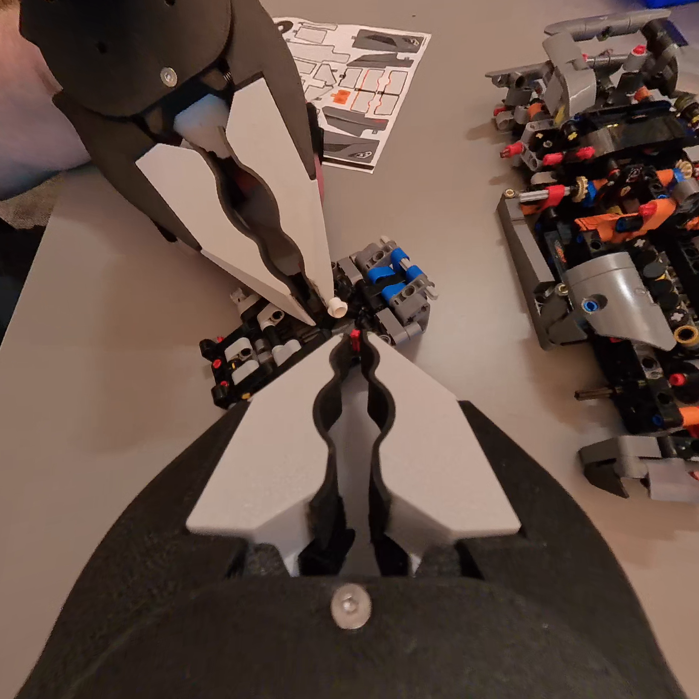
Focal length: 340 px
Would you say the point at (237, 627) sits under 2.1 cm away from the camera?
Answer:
No
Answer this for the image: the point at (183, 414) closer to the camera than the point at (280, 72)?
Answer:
No
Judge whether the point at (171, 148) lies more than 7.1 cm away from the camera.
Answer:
Yes
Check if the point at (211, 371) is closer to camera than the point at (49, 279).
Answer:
Yes
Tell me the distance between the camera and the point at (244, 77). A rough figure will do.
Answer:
Around 14 cm
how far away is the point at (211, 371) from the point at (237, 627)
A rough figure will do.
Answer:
Around 16 cm
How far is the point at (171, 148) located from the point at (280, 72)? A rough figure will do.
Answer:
Around 5 cm
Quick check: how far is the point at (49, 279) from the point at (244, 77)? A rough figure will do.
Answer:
Around 19 cm
